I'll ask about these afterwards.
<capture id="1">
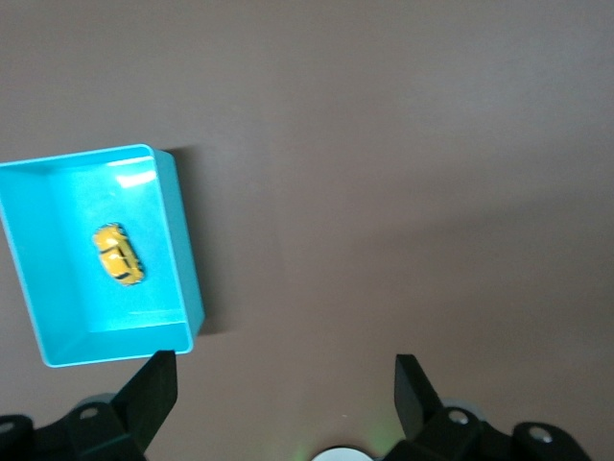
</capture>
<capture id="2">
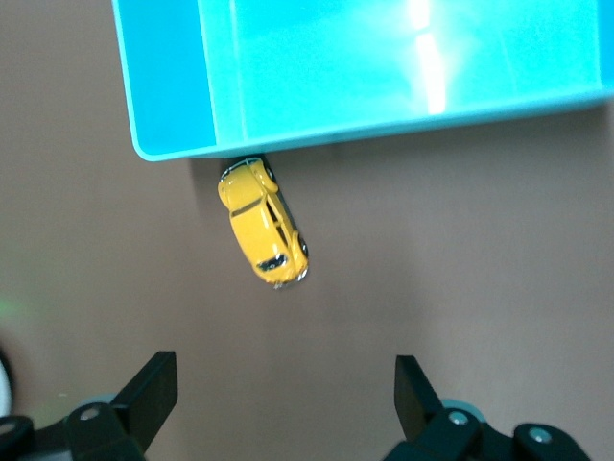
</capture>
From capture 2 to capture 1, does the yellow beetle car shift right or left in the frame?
left
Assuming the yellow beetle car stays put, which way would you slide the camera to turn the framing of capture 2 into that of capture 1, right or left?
right
